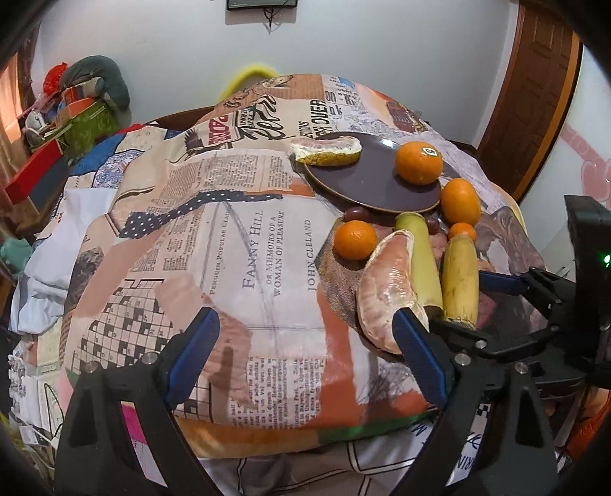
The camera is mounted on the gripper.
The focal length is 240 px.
How far away from the viewer does pixel column 304, row 202 sit (metres)? A rough figure will do. Digits only.
Answer:
0.24
Measure how far pixel column 380, row 213 and pixel column 150, row 143 are from each other. Answer in metres. A rough figure will do. Digits only.
Answer:
0.87
Could you estimate how much farther pixel column 383, row 132 is from the camera than pixel column 380, row 213 (metres)? A rough figure will do. Digits only.
Answer:
0.17
How far into the scene is pixel column 472, row 92, counting from the camera (metres)? A rough figure will do. Digits only.
Answer:
1.36
